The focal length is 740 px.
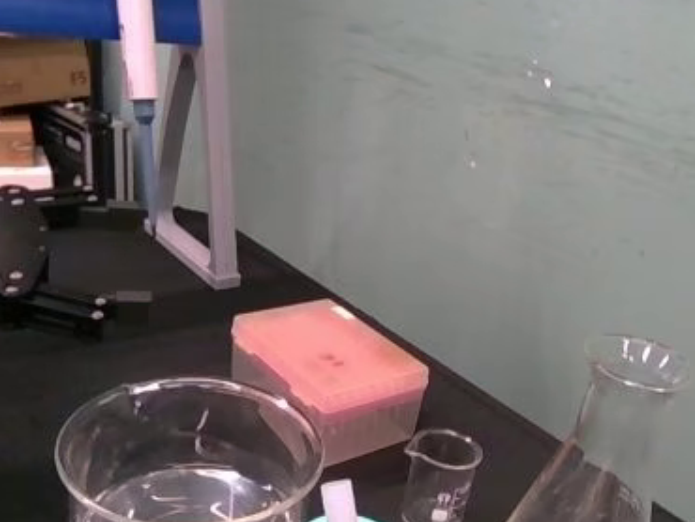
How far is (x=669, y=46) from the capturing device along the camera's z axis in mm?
698

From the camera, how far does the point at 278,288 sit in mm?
694

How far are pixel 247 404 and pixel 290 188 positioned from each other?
974 mm

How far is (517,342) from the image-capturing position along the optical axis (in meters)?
0.891

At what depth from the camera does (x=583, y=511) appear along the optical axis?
31.0cm

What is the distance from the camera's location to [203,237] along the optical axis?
0.797 metres

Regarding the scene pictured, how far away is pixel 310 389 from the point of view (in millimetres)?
441

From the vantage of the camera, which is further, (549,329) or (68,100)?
(68,100)

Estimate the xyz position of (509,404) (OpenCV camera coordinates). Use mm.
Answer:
(202, 180, 910)

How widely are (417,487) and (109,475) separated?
0.596 ft

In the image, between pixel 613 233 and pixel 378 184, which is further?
pixel 378 184

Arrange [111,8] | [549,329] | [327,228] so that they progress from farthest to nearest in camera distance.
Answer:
[327,228], [549,329], [111,8]

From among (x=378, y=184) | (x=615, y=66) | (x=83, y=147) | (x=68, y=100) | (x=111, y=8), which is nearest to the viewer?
(x=111, y=8)

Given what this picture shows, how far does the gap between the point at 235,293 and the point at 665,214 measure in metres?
0.417

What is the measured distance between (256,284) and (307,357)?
239 mm

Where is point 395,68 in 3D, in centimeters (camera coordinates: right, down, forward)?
(6.3, -25.2, 100.5)

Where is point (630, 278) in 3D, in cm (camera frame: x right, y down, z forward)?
(28.9, 1.9, 75.6)

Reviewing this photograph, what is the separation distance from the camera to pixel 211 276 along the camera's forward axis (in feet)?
2.237

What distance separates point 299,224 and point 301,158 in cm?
10.9

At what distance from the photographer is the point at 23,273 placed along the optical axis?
37.3 cm

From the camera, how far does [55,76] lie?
177.6 centimetres

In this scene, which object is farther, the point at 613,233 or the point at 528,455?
the point at 613,233
